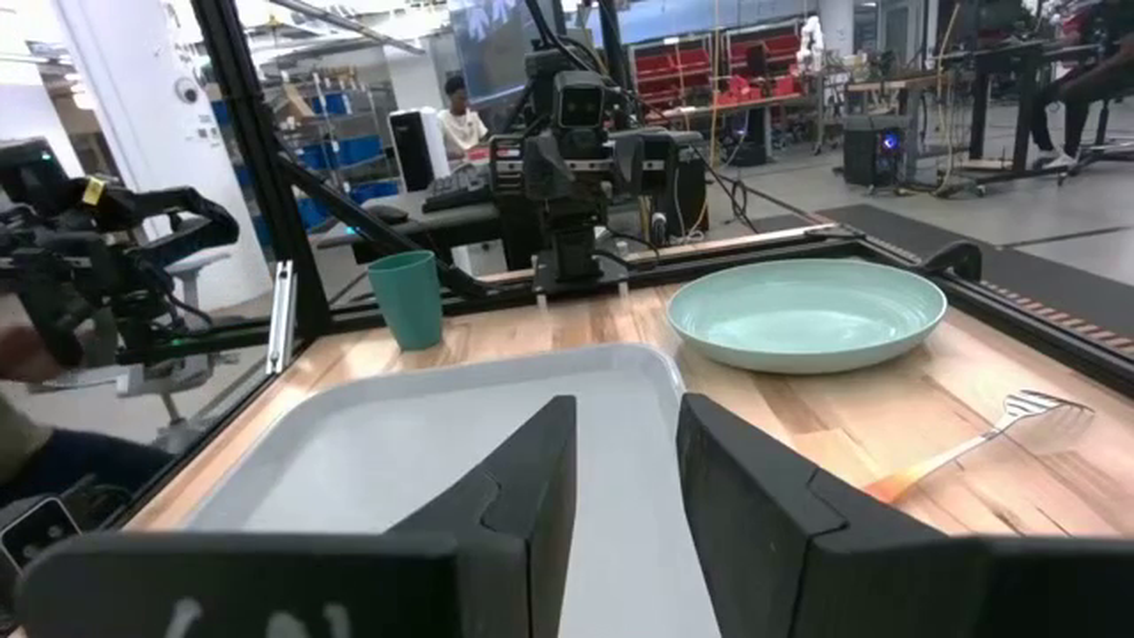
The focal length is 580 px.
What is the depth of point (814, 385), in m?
0.477
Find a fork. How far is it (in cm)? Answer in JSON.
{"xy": [1025, 404], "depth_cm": 40.7}
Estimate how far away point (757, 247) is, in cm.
85.5
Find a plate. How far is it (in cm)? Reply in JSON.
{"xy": [801, 316], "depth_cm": 62.4}
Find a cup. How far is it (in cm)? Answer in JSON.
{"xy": [403, 273], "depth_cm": 67.4}
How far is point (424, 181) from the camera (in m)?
2.225
